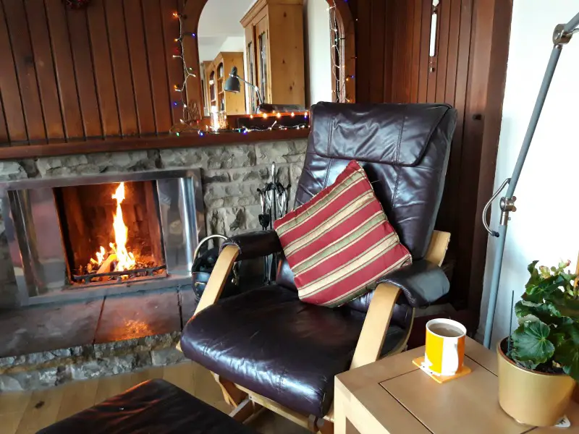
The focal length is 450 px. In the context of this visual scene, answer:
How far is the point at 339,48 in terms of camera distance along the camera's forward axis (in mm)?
2477

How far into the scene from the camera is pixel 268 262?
7.72ft

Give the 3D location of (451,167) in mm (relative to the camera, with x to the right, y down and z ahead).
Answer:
(748, -229, 2062)

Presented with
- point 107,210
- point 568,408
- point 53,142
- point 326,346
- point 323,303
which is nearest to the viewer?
point 568,408

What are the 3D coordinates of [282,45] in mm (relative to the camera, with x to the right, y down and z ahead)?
(-43, -1075, 2791)

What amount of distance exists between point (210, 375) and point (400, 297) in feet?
3.34

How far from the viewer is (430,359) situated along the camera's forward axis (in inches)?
42.8

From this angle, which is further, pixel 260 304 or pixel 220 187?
pixel 220 187

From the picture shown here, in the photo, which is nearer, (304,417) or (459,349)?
(459,349)

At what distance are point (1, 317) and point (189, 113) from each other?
1383mm

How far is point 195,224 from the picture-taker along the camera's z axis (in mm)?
2418

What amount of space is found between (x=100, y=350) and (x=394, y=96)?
1944 millimetres

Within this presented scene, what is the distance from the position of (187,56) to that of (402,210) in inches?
53.3

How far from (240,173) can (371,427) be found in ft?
5.38

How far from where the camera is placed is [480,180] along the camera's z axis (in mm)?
1844

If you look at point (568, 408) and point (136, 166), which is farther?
point (136, 166)

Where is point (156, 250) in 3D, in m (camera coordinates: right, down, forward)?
(-0.77, 0.20, 2.60)

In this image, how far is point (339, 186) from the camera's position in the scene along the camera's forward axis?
169 cm

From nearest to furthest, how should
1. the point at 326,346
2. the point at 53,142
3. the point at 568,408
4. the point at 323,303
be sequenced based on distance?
the point at 568,408 → the point at 326,346 → the point at 323,303 → the point at 53,142

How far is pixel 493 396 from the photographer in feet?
3.26

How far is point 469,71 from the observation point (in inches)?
74.0

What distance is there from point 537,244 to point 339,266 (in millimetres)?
725

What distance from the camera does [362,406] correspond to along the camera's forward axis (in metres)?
0.98
